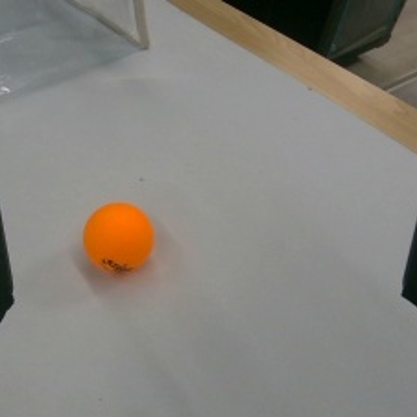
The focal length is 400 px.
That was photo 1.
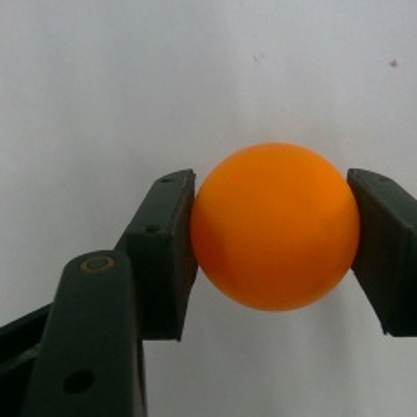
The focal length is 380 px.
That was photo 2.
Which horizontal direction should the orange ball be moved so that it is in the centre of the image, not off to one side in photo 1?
Right
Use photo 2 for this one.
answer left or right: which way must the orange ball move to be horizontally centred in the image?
Left
